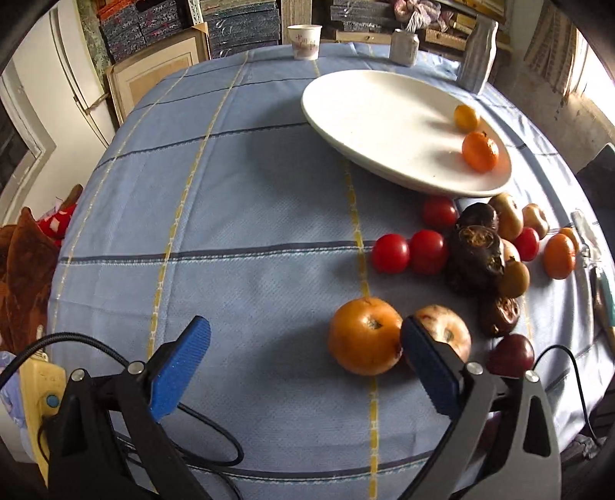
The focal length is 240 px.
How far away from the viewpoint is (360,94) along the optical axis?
261mm

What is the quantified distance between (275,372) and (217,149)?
22.9 centimetres

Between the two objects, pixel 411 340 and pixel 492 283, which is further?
pixel 492 283

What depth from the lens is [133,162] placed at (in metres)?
0.24

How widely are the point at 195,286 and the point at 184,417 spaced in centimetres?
9.9

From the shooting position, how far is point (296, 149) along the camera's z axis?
227mm

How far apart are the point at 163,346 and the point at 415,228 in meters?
0.19

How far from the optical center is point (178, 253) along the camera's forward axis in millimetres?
177

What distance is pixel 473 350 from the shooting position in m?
0.13

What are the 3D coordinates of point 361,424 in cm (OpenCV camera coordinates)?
(3.6, 10.7, 11.6)

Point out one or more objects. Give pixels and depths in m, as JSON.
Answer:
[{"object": "white plate", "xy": [384, 115], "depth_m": 0.243}, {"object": "orange-yellow fruit", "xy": [365, 337], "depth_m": 0.112}, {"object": "pale fruit", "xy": [449, 331], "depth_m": 0.113}]

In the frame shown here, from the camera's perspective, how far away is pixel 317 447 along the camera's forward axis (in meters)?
0.11

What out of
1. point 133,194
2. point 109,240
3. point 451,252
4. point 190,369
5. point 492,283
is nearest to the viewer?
point 190,369

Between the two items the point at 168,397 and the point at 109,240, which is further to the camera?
the point at 109,240

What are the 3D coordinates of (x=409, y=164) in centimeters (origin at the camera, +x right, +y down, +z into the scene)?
(10.1, -8.6, 20.1)

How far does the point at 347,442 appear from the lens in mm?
111

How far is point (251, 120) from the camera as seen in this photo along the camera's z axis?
259mm

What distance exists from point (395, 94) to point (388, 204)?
0.21 meters
